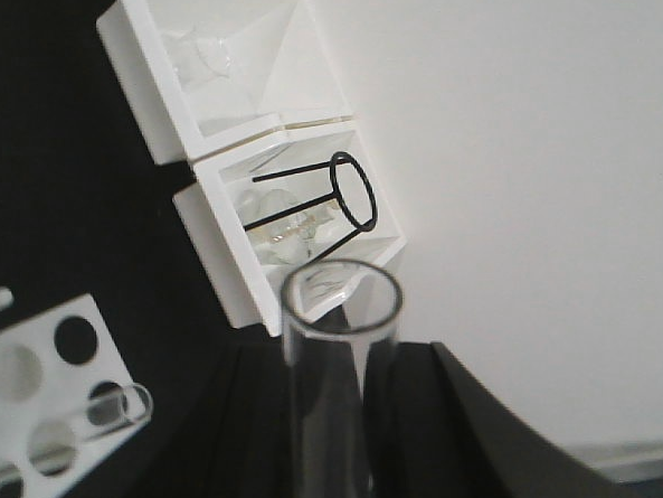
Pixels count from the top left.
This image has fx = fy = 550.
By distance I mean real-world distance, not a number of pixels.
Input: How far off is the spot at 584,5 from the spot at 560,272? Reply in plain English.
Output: It comes to 26.4 centimetres.
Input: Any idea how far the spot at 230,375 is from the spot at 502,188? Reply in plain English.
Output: Roughly 53.6 centimetres.
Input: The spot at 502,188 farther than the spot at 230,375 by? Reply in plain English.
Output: It's 48.9 centimetres deeper.
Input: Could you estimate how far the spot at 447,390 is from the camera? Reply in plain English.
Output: Somewhere near 9.4 centimetres.
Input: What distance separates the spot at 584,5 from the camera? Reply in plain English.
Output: The depth is 51.4 centimetres.
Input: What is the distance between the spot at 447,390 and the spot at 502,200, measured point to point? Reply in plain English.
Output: About 53.1 centimetres, straight-line.
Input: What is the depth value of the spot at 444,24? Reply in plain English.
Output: Around 56.6 centimetres.
